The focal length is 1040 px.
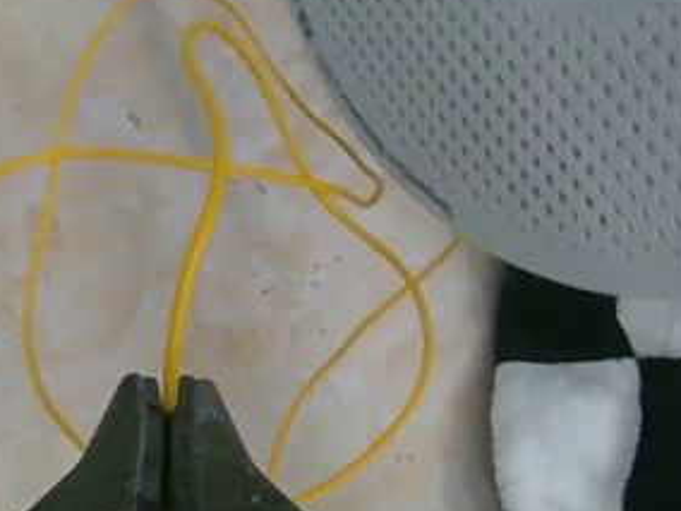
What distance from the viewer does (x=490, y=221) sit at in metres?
0.230

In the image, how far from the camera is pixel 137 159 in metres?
0.386

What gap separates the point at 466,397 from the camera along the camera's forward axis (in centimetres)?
42.7

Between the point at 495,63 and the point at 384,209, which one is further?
the point at 384,209

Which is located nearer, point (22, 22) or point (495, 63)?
point (495, 63)

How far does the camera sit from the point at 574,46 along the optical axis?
0.204m

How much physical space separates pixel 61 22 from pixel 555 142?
237 millimetres

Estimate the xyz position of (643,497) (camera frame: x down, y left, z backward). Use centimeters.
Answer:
(8.7, -10.6, -39.0)

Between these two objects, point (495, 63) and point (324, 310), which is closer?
point (495, 63)

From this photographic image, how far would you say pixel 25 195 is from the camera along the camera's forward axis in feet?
1.190

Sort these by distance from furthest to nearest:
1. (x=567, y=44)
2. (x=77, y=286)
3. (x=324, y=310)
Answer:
(x=324, y=310)
(x=77, y=286)
(x=567, y=44)

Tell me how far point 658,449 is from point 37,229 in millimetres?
235

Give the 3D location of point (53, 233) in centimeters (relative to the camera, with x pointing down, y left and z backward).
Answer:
(-0.8, 10.4, -36.4)

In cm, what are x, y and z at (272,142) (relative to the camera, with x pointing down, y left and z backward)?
(-4.5, 2.9, -41.5)

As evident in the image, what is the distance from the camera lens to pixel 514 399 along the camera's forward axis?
406 mm

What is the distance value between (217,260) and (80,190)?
2.28 inches

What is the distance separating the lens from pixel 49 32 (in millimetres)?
381

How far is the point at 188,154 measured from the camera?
1.301 feet

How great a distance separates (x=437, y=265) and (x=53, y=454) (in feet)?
0.575

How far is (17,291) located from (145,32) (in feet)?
0.382

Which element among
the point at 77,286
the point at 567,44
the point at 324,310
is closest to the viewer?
the point at 567,44

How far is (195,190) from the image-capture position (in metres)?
0.394

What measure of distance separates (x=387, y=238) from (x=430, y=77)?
0.200 metres
